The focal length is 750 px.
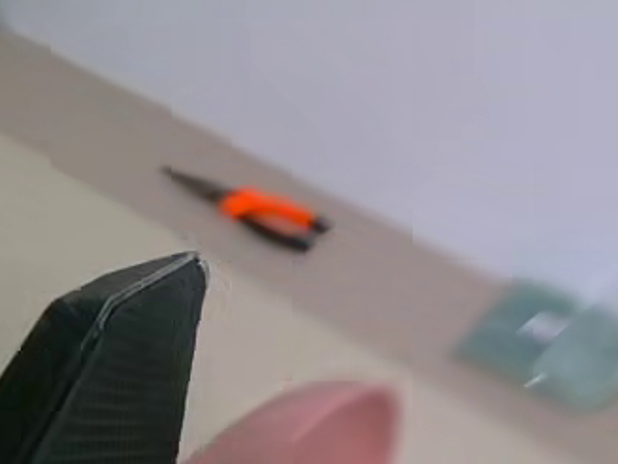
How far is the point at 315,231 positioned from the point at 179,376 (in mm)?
587

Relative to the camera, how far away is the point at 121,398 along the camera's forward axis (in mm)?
76

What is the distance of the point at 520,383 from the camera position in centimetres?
51.0

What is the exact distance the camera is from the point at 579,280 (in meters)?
0.606

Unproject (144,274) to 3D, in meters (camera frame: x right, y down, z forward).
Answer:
(-0.019, 0.005, 0.089)

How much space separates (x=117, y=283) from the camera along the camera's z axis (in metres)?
0.084

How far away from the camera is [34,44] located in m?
0.915

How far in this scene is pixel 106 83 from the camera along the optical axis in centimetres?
87.8

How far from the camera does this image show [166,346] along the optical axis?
0.089m

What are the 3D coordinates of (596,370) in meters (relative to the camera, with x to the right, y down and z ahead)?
(0.206, 0.100, 0.515)

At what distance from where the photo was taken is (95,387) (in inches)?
2.79

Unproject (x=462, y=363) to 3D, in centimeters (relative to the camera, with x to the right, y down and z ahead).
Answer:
(11.2, 9.5, 53.3)

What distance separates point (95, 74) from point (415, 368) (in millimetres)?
545

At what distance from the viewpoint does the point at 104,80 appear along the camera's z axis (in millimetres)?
873
